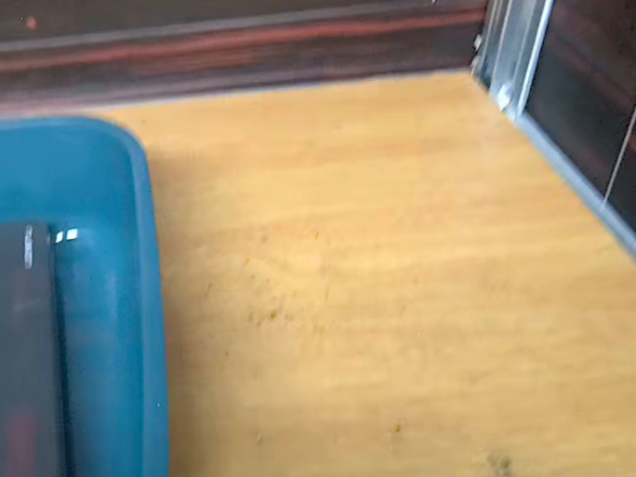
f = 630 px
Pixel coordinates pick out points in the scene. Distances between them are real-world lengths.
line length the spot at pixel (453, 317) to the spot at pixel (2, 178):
23.9 cm
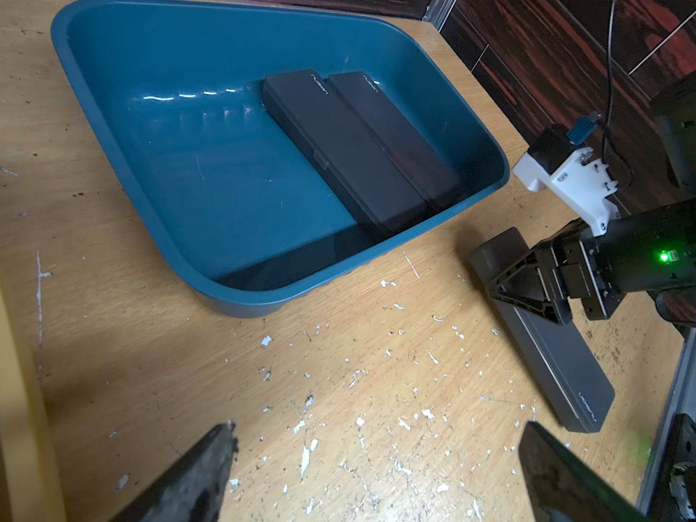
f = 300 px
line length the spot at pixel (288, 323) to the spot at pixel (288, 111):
19.3 cm
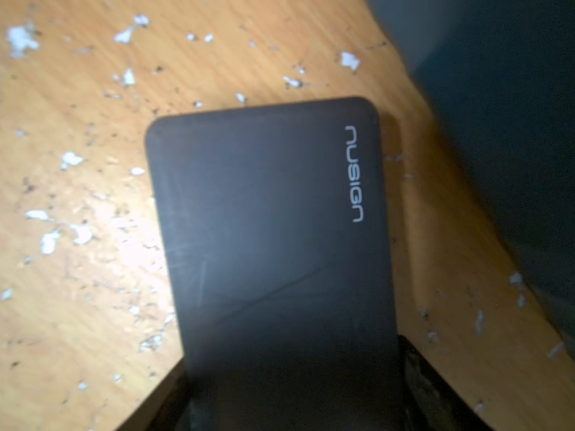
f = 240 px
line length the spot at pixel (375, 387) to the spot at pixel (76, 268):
11.3 cm
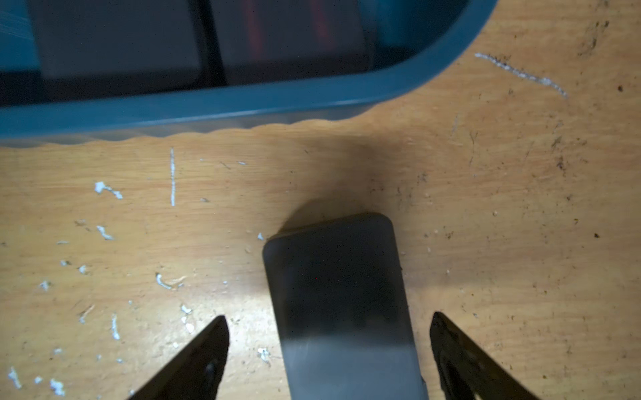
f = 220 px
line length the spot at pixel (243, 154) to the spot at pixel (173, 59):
5.1 cm
